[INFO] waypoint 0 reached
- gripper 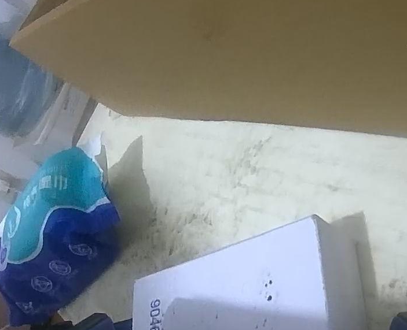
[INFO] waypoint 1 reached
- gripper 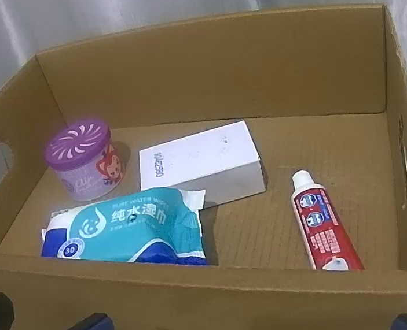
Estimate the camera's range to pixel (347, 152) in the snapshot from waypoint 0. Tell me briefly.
It's 19.8 cm away.
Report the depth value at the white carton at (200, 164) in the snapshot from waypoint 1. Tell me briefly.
It's about 31.3 cm away.
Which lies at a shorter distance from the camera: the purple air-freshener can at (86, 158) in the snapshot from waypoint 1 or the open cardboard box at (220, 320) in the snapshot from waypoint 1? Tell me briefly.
The open cardboard box, it seems.
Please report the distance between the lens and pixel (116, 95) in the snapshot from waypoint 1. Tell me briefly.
The camera is 48.0 cm from pixel (116, 95) in the snapshot from waypoint 1.
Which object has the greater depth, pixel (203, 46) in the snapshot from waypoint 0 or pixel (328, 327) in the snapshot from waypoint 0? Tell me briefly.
pixel (203, 46) in the snapshot from waypoint 0
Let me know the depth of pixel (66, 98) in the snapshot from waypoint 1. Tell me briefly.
Depth: 49.0 cm.
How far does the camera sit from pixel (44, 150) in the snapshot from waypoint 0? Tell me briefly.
Approximately 128.5 cm.
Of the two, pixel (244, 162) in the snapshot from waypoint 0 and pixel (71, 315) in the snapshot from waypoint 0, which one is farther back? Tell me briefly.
Pixel (71, 315) in the snapshot from waypoint 0, I'd say.
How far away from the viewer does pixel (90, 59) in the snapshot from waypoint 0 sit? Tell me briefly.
25.9 cm.
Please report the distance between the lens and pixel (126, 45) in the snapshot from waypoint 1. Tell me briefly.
43.7 cm, roughly.
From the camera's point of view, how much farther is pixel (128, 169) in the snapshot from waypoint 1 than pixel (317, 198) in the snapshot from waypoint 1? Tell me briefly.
My estimate is 13.7 cm.
